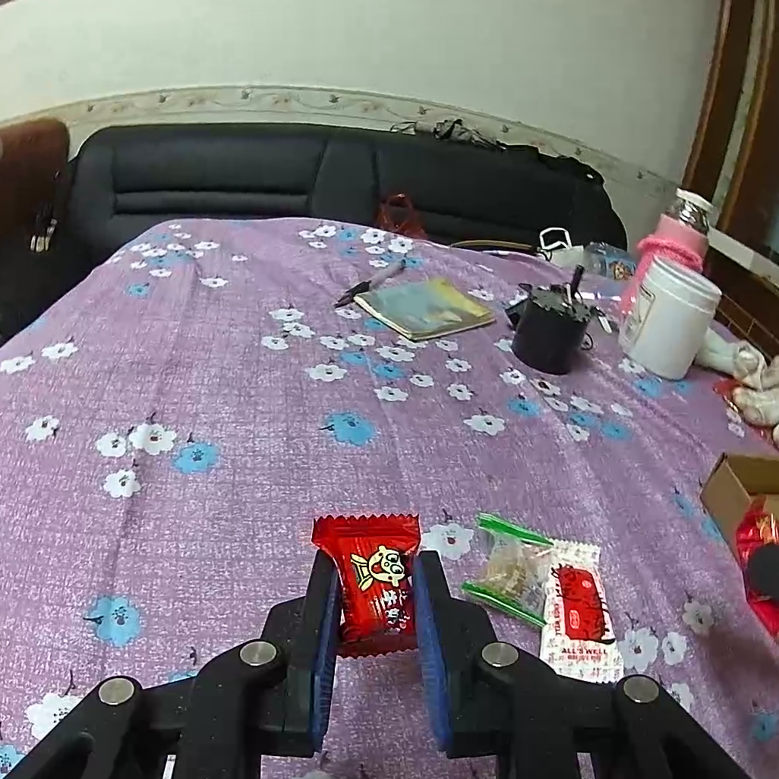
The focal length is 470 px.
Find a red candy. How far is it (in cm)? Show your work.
Position in the image: (373, 550)
Opposite edges: (366, 517), (368, 655)
Size in pixels = sqrt((368 - 366)^2 + (655 - 517)^2) = 138 px
Actual size: about 3.6 cm
Depth = focal length * actual size / size in pixels = 470 * 3.6 / 138 = 12.3 cm
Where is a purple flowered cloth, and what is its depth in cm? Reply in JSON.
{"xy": [112, 502], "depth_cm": 19.8}
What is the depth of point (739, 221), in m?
1.016
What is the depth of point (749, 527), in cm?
13.4
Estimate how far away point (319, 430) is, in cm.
26.2
